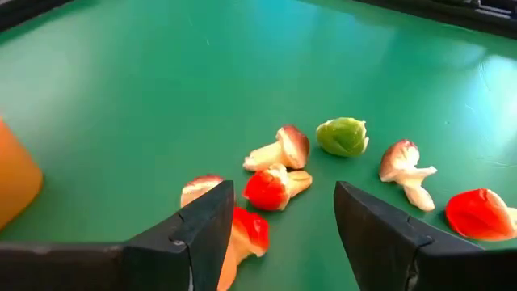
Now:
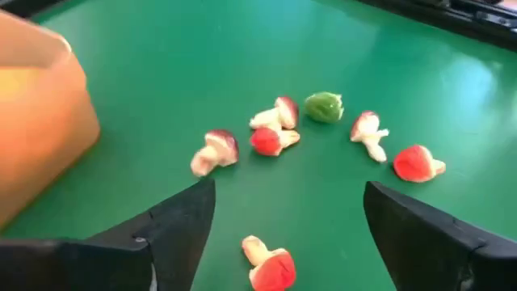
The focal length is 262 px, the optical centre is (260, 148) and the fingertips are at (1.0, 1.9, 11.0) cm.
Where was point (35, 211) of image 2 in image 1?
out of view
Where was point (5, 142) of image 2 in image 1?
out of view
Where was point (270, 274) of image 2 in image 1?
out of view
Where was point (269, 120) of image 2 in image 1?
[269, 158]
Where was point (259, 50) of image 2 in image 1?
[255, 67]
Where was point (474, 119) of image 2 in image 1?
out of view
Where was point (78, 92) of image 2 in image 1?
out of view
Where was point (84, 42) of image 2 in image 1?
[49, 71]
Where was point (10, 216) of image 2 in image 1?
out of view
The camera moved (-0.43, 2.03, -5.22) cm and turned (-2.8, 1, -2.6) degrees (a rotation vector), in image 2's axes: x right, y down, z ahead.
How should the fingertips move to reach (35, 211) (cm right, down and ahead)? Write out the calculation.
In image 1: out of view, so can't triangulate
Depth ≈ 15.2 cm
Right of the camera ≈ -13.3 cm
Down from the camera ≈ 3.7 cm
From the fingertips = (right, down, depth) - fingertips = (-13.3, 3.7, 15.2) - (1.0, 1.9, 11.0) = (-14.3, 1.8, 4.2) cm
Between the fingers? no
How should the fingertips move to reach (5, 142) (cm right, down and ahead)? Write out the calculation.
In image 1: out of view, so can't triangulate
Depth ≈ 12.1 cm
Right of the camera ≈ -12.0 cm
Down from the camera ≈ -0.3 cm
From the fingertips = (right, down, depth) - fingertips = (-12.0, -0.3, 12.1) - (1.0, 1.9, 11.0) = (-13.0, -2.2, 1.1) cm
Between the fingers? no
